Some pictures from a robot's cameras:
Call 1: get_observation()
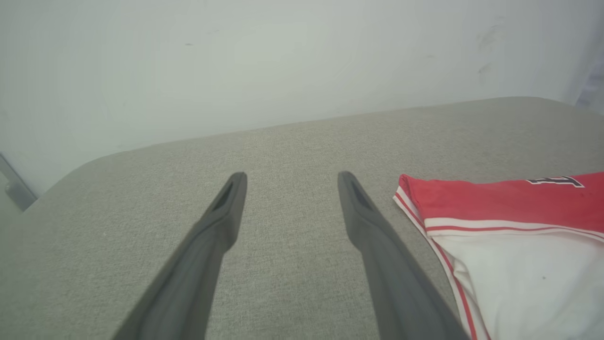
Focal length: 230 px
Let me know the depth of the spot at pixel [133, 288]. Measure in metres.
approx. 0.200 meters
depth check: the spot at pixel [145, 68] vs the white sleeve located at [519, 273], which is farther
the spot at pixel [145, 68]
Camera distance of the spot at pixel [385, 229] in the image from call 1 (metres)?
approx. 0.071 meters
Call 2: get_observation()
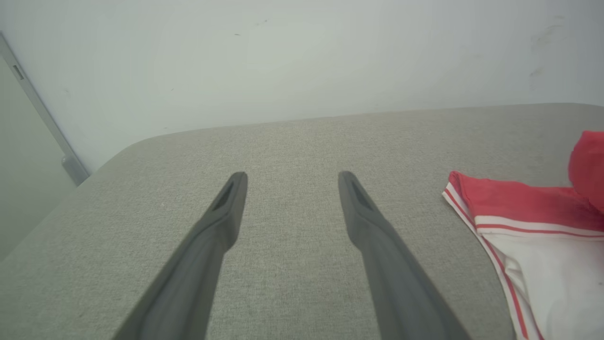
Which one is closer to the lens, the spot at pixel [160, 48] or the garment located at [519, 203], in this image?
the garment located at [519, 203]
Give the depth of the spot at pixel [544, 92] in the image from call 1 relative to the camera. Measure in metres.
approx. 0.795 meters
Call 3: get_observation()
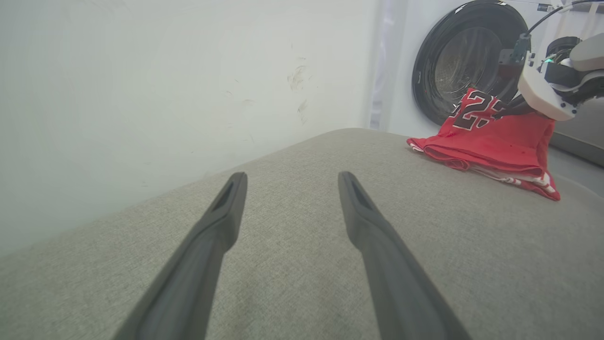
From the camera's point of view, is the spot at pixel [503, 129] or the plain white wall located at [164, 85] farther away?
the plain white wall located at [164, 85]
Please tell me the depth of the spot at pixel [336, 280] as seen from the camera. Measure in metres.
approx. 0.177 meters
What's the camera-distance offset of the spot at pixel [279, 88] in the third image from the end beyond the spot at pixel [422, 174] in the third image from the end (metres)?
approx. 0.349 meters
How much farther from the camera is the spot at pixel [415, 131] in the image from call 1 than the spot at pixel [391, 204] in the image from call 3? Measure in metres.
0.131 meters
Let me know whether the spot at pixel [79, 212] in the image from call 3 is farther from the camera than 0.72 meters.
no
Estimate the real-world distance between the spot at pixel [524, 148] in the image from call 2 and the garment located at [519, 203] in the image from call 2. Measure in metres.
approx. 0.155 meters
